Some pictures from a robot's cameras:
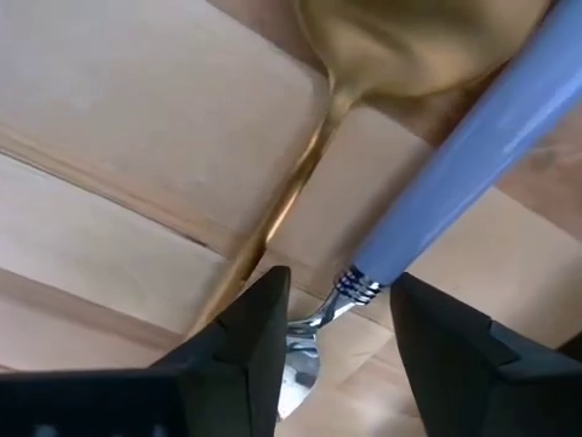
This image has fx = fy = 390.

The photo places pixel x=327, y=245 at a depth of 0.10 m.
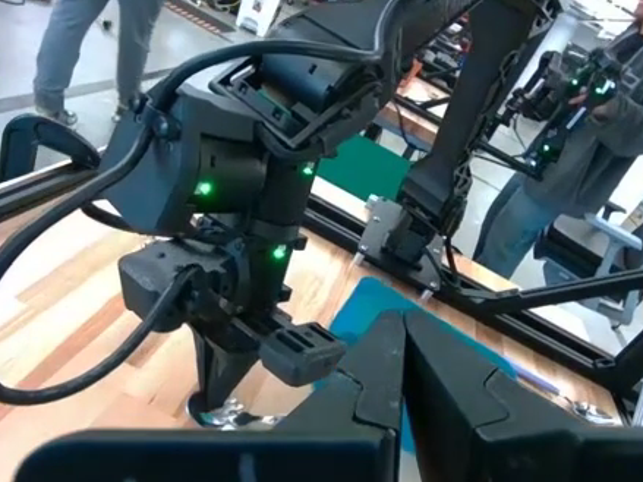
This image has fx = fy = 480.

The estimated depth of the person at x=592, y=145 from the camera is 1.53 m.
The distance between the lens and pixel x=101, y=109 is 2.66 m.
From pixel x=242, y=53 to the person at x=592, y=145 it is 1.59 m.
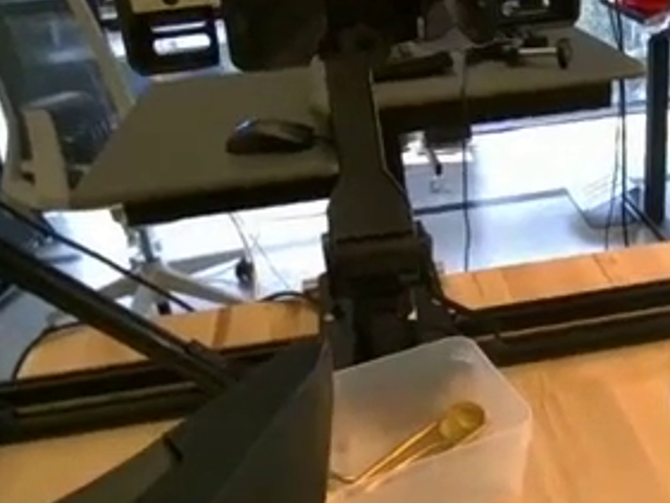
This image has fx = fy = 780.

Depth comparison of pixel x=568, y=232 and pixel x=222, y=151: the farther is pixel x=568, y=232.
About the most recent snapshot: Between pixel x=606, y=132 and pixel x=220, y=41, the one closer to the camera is pixel x=220, y=41.
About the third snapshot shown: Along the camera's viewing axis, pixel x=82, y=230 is 2.96 m out.
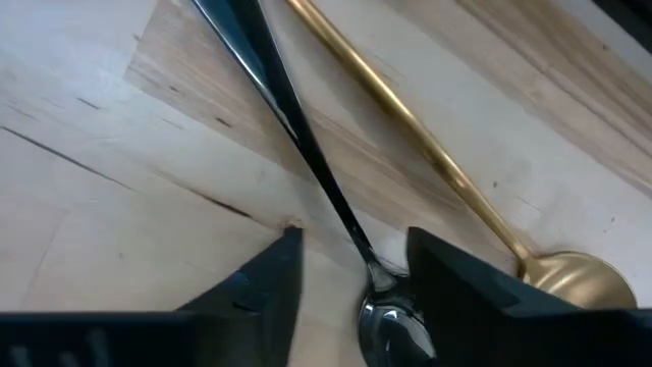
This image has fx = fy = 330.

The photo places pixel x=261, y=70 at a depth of 0.09 m.
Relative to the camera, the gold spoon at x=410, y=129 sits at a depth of 0.10 m.
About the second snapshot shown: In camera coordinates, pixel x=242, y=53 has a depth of 0.27 m.
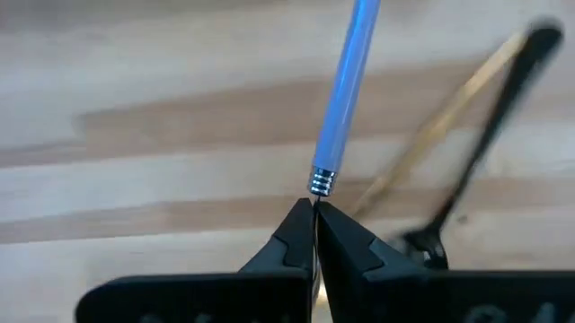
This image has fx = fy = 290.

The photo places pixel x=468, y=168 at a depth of 0.16 m.
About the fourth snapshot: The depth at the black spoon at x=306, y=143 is 0.10 m.
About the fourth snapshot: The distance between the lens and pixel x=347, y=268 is 0.11 m.
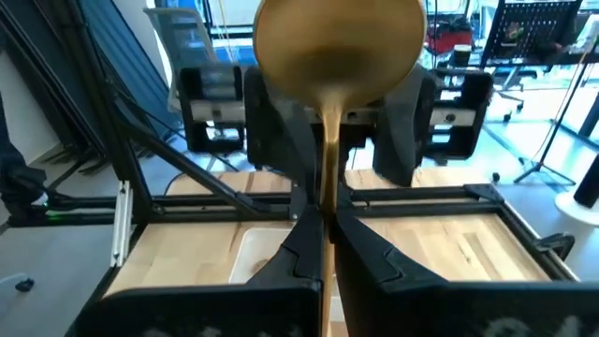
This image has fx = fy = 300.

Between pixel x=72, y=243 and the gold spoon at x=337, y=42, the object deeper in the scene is pixel x=72, y=243.
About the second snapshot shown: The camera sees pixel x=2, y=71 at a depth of 2.55 m.
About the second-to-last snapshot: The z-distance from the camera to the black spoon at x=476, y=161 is 0.16 m.
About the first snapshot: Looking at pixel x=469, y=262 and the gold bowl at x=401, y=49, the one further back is pixel x=469, y=262.
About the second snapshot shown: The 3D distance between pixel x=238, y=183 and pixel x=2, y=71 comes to 2.89 m.
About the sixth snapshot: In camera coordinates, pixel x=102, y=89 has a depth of 0.47 m.
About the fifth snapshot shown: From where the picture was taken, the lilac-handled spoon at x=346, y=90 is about 0.11 m away.
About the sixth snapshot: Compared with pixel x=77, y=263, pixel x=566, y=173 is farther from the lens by 0.61 m.
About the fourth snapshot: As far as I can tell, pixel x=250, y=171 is 0.10 m from the camera.
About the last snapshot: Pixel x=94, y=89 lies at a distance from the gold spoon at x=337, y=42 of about 0.52 m.
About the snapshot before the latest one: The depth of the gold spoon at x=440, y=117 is 0.16 m.
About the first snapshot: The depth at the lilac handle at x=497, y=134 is 0.08 m.
